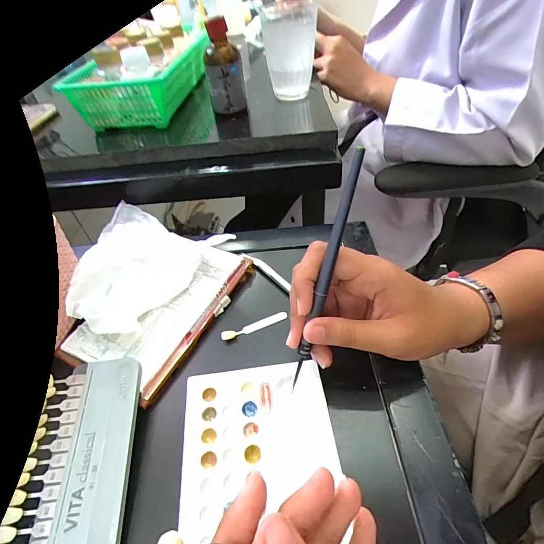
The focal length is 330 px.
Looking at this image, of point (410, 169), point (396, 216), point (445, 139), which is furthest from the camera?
point (396, 216)

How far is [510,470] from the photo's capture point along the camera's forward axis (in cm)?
30.7

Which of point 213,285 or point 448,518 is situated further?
point 213,285

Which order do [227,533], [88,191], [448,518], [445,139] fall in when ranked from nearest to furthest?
[227,533], [448,518], [88,191], [445,139]

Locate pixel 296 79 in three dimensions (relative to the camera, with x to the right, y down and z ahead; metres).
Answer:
(0.031, -0.243, 0.418)

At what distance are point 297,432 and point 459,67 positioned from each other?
1.745ft

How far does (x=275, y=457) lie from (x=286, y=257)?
181 mm

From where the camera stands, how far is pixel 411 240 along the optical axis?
664mm

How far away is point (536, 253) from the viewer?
10.82 inches

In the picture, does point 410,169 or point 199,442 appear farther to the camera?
point 410,169

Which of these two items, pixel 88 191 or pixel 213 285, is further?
pixel 88 191

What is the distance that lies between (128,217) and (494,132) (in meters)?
0.479

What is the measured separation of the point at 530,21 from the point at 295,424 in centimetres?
50.0

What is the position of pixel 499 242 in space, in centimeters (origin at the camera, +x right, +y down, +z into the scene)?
(44.9, -5.7, 65.4)

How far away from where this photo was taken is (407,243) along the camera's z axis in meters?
0.666

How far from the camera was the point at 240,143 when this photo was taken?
1.191 ft

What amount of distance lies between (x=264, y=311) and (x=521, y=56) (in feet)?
1.416

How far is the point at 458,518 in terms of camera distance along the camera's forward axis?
177 mm

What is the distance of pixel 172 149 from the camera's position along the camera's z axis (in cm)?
36.4

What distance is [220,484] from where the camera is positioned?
189 mm

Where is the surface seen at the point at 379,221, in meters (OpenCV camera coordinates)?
(0.212, -0.099, 0.655)

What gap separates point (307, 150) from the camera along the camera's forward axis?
36.8 cm

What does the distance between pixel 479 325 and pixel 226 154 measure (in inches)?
11.57
